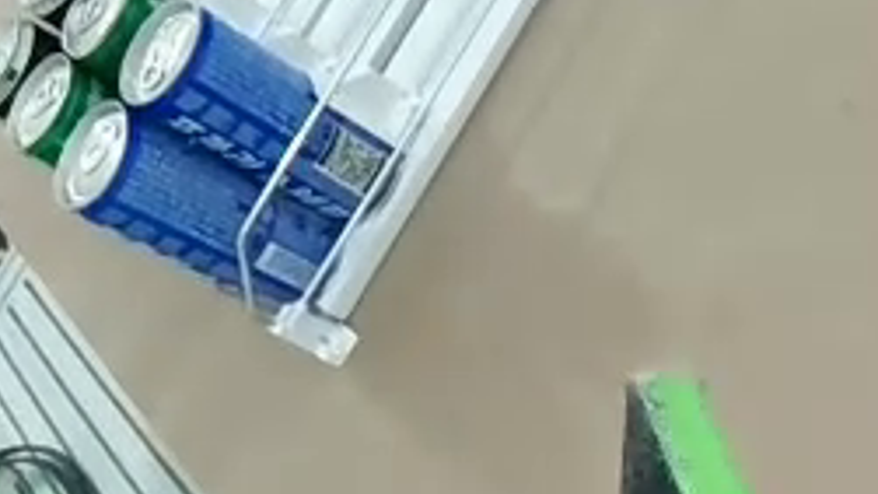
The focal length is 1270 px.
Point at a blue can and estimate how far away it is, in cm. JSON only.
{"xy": [204, 82], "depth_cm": 53.1}
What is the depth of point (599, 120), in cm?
54.5
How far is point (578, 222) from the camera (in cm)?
52.6
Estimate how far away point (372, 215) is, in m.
0.604
